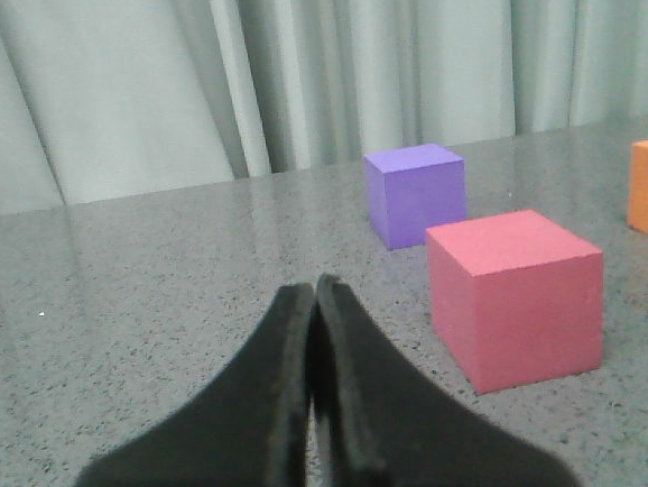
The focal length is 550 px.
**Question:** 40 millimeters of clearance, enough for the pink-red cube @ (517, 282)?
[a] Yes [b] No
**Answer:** b

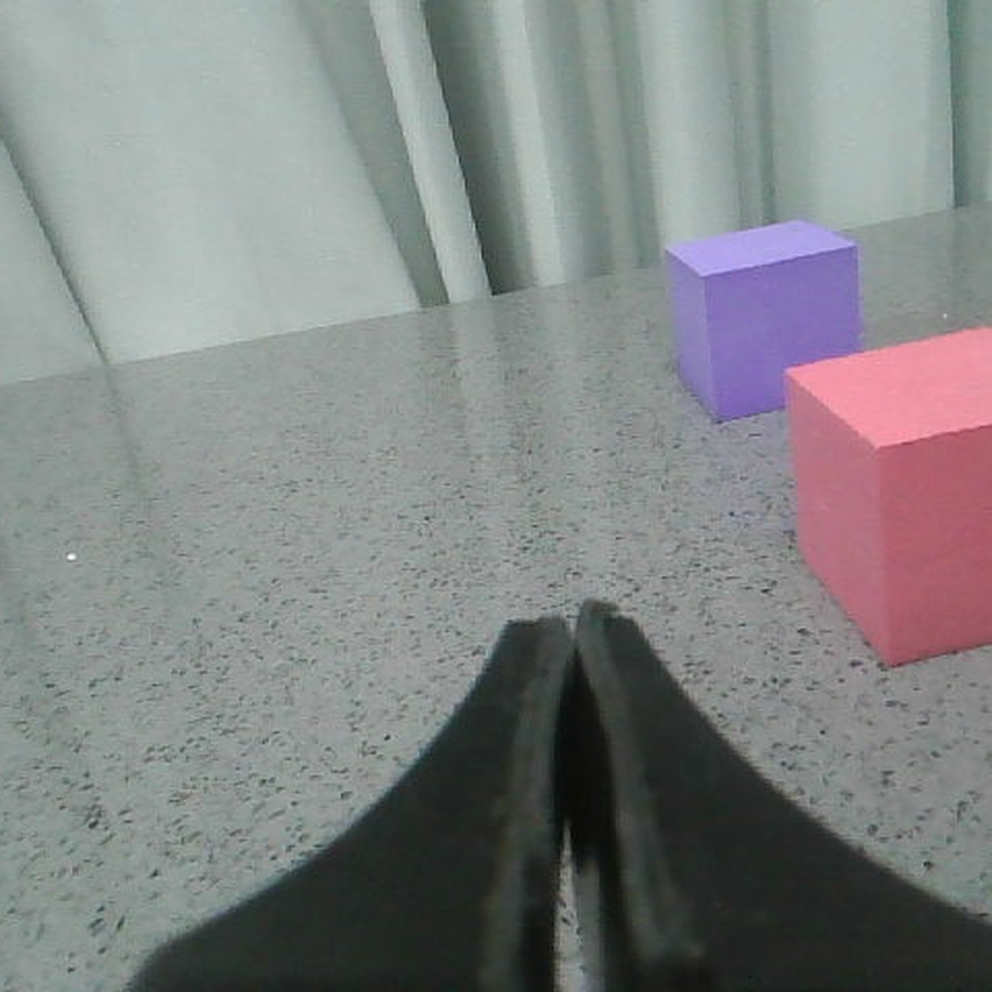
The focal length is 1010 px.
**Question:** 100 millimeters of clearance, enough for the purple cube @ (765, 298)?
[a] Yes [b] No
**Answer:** a

